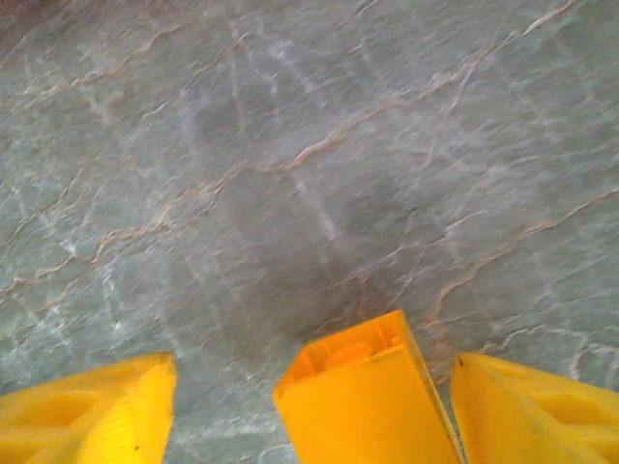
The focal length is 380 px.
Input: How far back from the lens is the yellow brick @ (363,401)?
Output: Roughly 80 mm
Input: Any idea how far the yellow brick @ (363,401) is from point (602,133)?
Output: Roughly 90 mm
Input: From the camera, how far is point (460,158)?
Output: Roughly 103 mm
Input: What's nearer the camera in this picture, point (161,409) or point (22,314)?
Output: Point (161,409)
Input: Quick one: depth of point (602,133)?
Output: Roughly 96 mm
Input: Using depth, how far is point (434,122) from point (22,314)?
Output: Roughly 152 mm
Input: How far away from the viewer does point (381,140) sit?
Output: Roughly 107 mm
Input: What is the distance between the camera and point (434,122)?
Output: Roughly 104 mm
